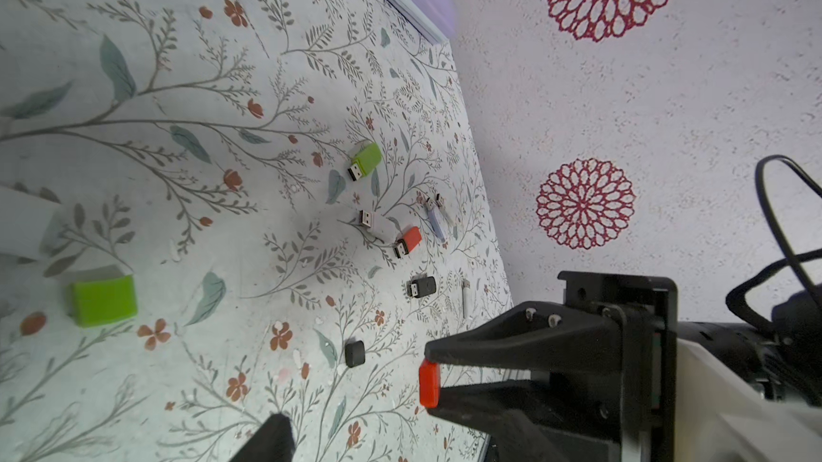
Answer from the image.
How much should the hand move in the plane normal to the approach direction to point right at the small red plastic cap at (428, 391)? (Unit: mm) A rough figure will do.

11 millimetres right, then 36 millimetres down

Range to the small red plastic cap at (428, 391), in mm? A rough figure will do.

149 millimetres

